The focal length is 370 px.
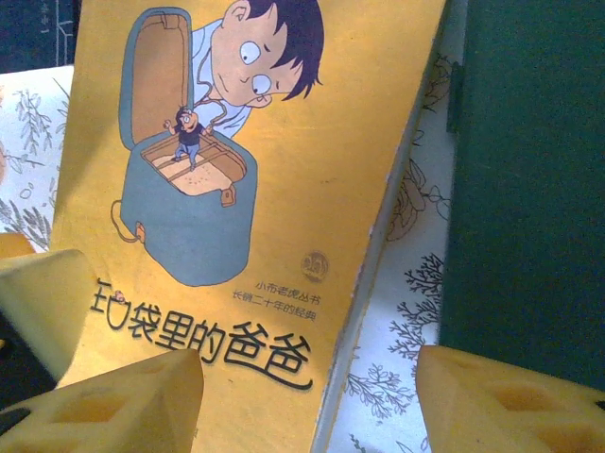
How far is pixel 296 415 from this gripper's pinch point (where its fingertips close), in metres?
0.031

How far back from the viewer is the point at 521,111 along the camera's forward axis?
9.4cm

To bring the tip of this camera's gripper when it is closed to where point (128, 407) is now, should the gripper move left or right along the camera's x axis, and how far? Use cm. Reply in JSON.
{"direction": "left", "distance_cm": 3.3}

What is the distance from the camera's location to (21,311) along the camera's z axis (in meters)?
0.096

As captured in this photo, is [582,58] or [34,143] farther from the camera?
[34,143]

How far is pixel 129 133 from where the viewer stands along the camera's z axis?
14.3cm

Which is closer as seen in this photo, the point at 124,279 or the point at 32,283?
the point at 32,283

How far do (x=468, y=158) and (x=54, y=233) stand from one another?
0.561ft

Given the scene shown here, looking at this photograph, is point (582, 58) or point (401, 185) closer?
point (582, 58)

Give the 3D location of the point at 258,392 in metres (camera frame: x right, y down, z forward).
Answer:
(-0.015, 0.055, 0.121)

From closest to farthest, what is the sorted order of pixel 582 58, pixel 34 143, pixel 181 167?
pixel 582 58
pixel 181 167
pixel 34 143

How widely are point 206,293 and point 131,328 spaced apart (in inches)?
1.64

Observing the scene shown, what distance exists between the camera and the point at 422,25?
9.7 centimetres

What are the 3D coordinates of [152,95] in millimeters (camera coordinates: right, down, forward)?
(-57, -49, 137)

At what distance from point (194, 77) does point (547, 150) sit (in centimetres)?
11.2

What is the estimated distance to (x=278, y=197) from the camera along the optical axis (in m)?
0.118

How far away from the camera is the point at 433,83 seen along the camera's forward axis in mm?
114

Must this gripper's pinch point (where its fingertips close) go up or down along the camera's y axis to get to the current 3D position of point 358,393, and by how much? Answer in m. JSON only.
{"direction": "down", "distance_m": 0.023}

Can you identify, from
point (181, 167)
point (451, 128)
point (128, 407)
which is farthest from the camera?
point (181, 167)

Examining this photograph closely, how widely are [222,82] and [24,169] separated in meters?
0.137

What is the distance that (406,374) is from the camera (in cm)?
12.2

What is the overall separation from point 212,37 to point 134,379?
10.9 centimetres

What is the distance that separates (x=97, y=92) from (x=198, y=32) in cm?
5.3

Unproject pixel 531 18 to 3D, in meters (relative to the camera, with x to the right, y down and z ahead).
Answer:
(0.056, -0.052, 0.091)

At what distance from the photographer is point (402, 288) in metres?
0.121

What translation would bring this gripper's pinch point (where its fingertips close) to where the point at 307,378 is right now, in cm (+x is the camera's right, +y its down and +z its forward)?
(0.0, 1.1, 1.9)

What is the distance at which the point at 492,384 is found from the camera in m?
0.071
